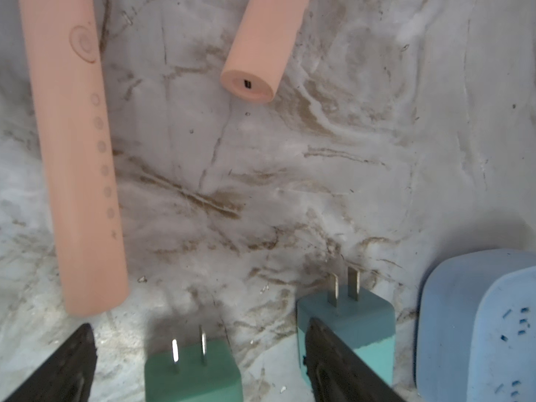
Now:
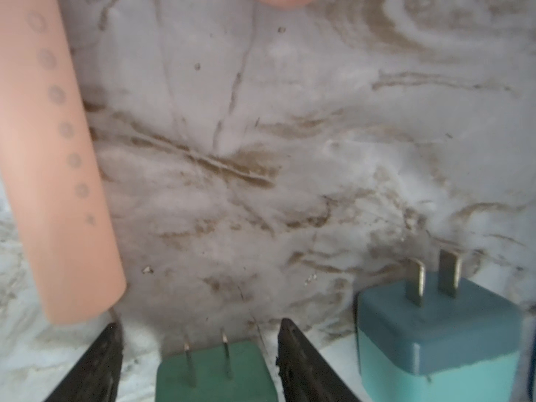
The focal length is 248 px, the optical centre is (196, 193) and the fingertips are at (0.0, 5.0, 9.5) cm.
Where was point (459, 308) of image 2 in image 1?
[360, 307]
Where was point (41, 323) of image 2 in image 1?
[46, 326]
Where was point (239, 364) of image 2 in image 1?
[212, 355]
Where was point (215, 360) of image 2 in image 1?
[193, 353]
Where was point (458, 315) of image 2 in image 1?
[359, 312]
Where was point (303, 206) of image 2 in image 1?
[260, 233]
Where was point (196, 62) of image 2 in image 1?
[191, 128]
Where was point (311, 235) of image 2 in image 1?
[265, 255]
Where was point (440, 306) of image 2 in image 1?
[348, 306]
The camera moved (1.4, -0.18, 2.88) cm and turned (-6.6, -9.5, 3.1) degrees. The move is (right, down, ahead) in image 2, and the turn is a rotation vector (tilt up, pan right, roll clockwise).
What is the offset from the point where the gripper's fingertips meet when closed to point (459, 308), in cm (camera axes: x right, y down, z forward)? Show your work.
In image 1: (360, 307)
Lens distortion: small
Without the rotation = (360, 307) rotated by (6.6, 9.5, -3.1) degrees = (423, 276)
Shift in x = 423 - 459 = -36 px
Pixels from centre = 423 - 196 = 227 px
Depth = (focal length * move right - pixels from centre * move ahead) / shift = (248 * 1.4 - 227 * 2.88) / (-36) = (347.2 - 653.76) / (-36) = -306.56 / (-36) = 8.5 cm
Right of the camera: about 9.1 cm
Down from the camera: about 3.7 cm
Offset = (right, down, depth) - fingertips = (9.1, 3.7, 8.5) - (0.0, 5.0, 9.5) = (9.1, -1.3, -1.0) cm
Is that point where the fingertips would close? no
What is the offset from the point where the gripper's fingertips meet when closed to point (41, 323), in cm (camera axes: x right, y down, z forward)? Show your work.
In image 1: (46, 326)
Lens distortion: small
Without the rotation = (46, 326) rotated by (6.6, 9.5, -3.1) degrees = (109, 289)
Shift in x = 109 - 41 = 68 px
Pixels from centre = 109 - 196 = -87 px
Depth = (focal length * move right - pixels from centre * move ahead) / shift = (248 * 1.4 - (-87) * 2.88) / 68 = (347.2 - (-250.56)) / 68 = 597.76 / 68 = 8.8 cm
Right of the camera: about -5.5 cm
Down from the camera: about 4.3 cm
Offset = (right, down, depth) - fingertips = (-5.5, 4.3, 8.8) - (0.0, 5.0, 9.5) = (-5.5, -0.7, -0.7) cm
Is that point where the fingertips would close? no
